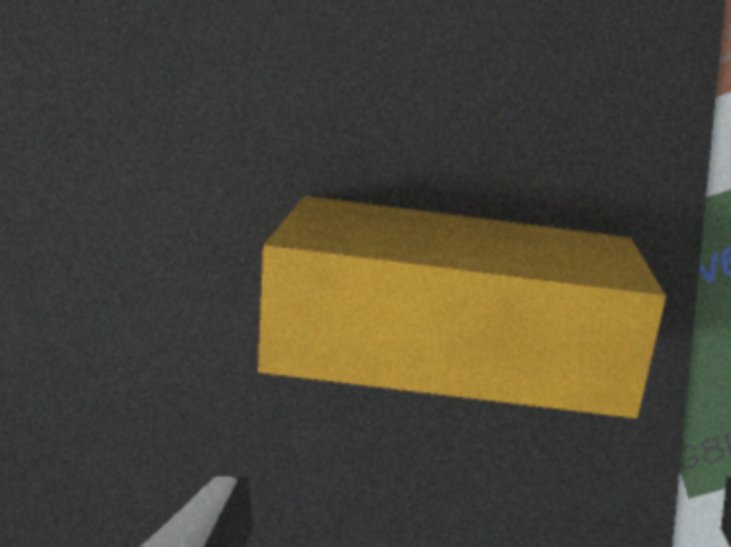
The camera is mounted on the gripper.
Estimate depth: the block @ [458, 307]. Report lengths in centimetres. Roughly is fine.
22 cm.
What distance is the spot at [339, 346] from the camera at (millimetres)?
225 mm.
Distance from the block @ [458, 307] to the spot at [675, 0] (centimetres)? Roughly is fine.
12 cm.
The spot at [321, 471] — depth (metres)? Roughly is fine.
0.31 m.
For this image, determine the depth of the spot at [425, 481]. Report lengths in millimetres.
302 mm.
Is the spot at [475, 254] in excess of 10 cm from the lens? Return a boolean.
True
